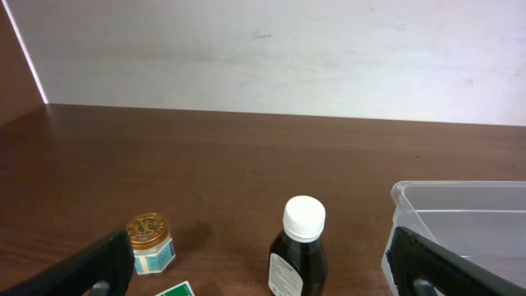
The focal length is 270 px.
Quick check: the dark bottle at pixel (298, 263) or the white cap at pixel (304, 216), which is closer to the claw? the white cap
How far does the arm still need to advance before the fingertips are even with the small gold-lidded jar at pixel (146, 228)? about 120 mm
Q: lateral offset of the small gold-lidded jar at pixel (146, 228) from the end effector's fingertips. 110 mm left
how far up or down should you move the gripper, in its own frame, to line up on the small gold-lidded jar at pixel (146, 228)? 106 mm down
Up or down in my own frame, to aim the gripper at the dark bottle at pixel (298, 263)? down
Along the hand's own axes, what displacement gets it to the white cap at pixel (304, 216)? 29 mm right / 52 mm down / 76 mm forward
